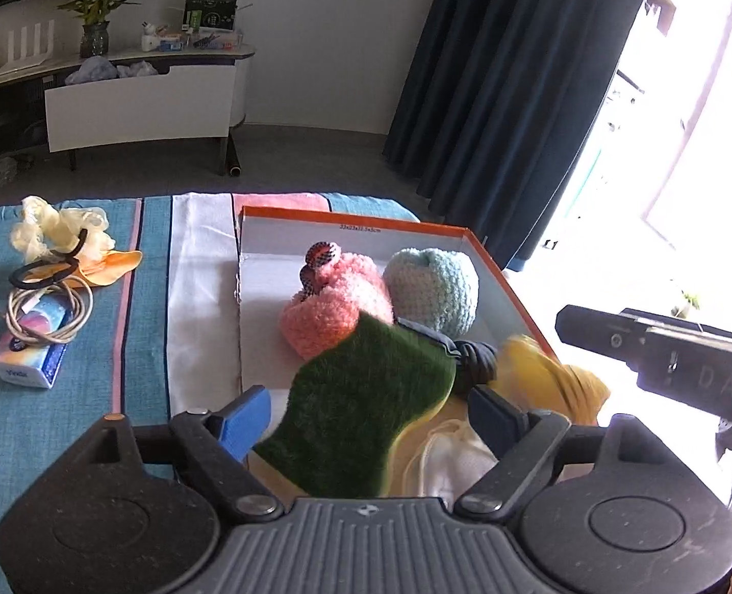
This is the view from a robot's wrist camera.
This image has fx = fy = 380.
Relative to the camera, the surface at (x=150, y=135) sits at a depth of 938 mm.
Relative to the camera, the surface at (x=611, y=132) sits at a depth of 1020 mm.
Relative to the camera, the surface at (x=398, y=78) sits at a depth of 1521 mm.
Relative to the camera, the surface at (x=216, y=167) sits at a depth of 1254 mm.
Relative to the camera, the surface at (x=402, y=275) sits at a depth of 287 mm.
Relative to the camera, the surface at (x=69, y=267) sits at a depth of 231 mm.
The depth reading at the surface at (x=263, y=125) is 1509 mm.
